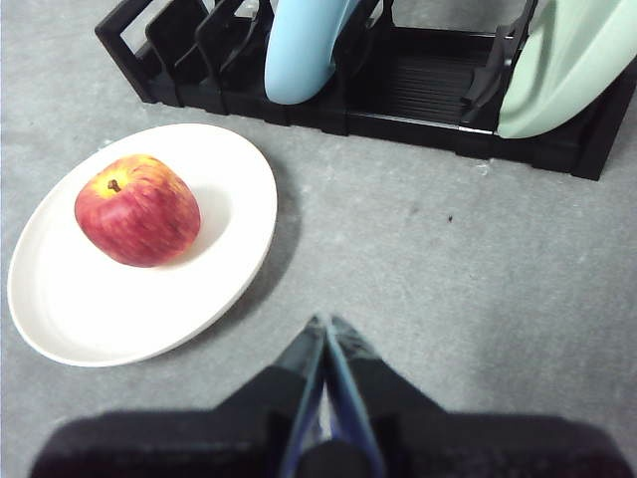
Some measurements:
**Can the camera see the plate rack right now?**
Yes

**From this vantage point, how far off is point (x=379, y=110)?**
356 millimetres

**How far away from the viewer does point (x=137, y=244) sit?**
282 millimetres

